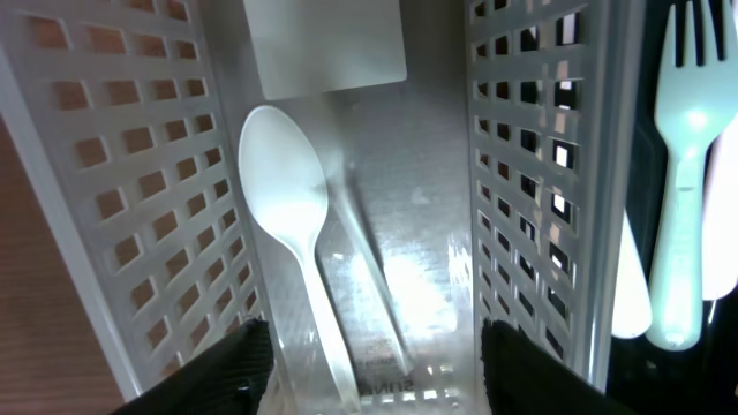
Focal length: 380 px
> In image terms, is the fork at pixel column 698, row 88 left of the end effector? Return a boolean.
False
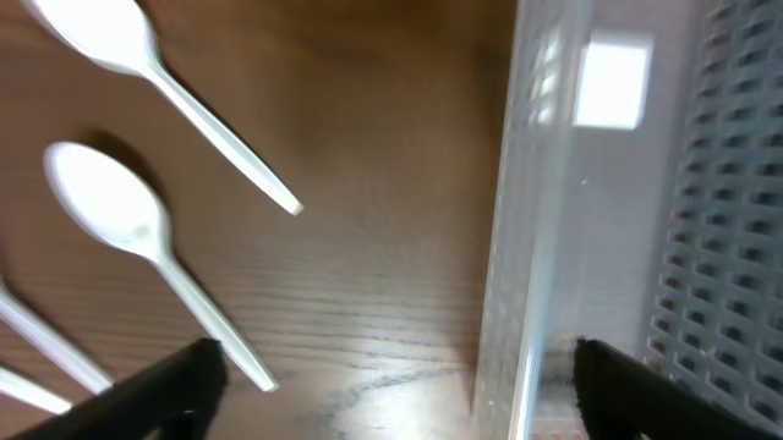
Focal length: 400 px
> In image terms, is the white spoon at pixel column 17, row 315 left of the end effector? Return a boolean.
True
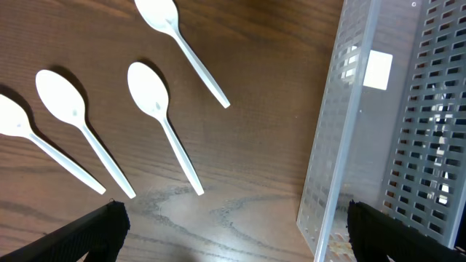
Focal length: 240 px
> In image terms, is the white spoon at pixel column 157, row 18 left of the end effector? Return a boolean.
True
